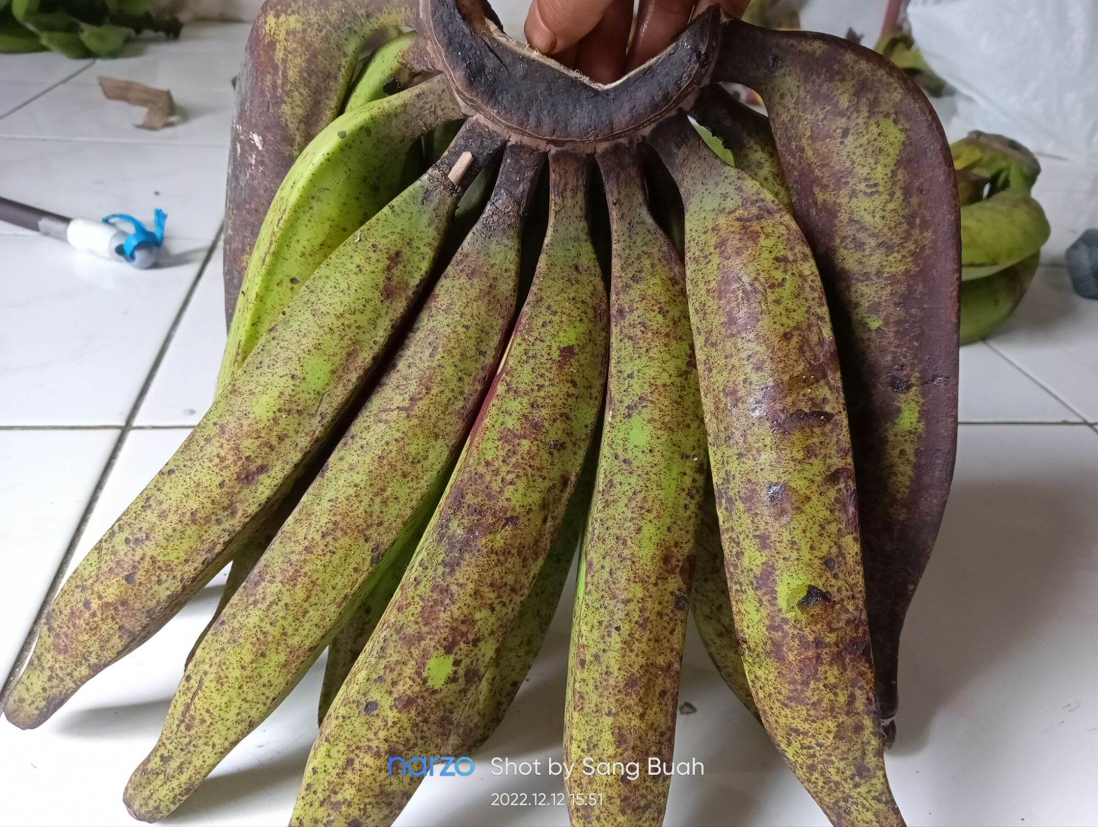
Input: The surface at <856, 647> nearer to the lens than the surface at <946, 52>?
Output: Yep
Input: Are the camera and the banana bunch in background located at <996, 228> separated by more than 200 centimetres?
Output: Nope
Input: So how far away from us is the unripe green banana located at <279, 272> in this picture? Round it. Tell me briefly.
Output: About 47 centimetres.
Input: Between the surface at <526, 50> and the surface at <990, 309>, which is at greater depth? Answer in a sentence.
Output: The more distant is the surface at <990, 309>.
Input: If I'm looking through this camera, how far away is the purple-skinned banana located at <873, 284>? Round it. Tell me briefly.
Output: Roughly 43 centimetres.
Input: I want to know how far the banana bunch in background located at <996, 228> is from the unripe green banana located at <279, 272>. Round it. Answer in a sentence.
Output: They're about 50 centimetres apart.
Input: If you measured straight from the surface at <526, 50> to the purple-skinned banana located at <873, 284> with a ruler, what would you get? Round it. Answer in a sentence.
Output: I'd say 16 centimetres.
